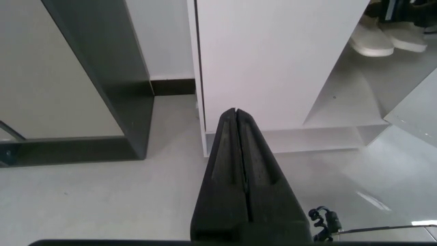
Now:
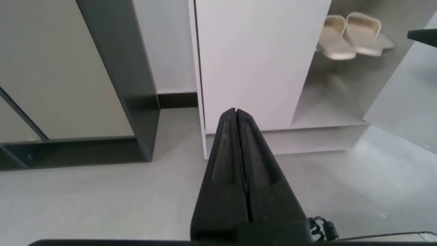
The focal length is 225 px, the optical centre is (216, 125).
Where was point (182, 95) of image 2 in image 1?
[180, 81]
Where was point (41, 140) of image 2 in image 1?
[17, 140]
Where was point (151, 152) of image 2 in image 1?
[145, 149]
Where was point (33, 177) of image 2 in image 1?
[15, 175]
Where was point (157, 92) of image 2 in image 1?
[150, 78]
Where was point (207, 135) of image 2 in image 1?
[206, 134]
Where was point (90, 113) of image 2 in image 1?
[70, 114]
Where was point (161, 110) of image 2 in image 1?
[156, 97]
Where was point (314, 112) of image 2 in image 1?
[329, 109]
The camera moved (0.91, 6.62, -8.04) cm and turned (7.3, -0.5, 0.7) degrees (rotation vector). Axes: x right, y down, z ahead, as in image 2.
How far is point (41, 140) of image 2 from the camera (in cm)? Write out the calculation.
In image 1: (17, 140)
Lens distortion: small
Corrected for the turn = (17, 140) rotated by (-7.3, 0.5, -0.7) degrees = (17, 171)
Parallax in y = 171 - 140 = 31 px
Pixels from centre = 171 - 125 = 46 px
Depth = (focal length * move down - pixels from centre * move ahead) / parallax = (225 * 6.62 - 46 * (-8.04)) / 31 = (1489.5 - (-369.84)) / 31 = 1859.34 / 31 = 60.0 cm
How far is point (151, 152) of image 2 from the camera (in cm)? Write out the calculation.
In image 1: (145, 149)
Lens distortion: small
Corrected for the turn = (145, 149) rotated by (-7.3, 0.5, -0.7) degrees = (146, 179)
Parallax in y = 179 - 152 = 27 px
Pixels from centre = 179 - 125 = 54 px
Depth = (focal length * move down - pixels from centre * move ahead) / parallax = (225 * 6.62 - 54 * (-8.04)) / 27 = (1489.5 - (-434.16)) / 27 = 1923.66 / 27 = 71.2 cm
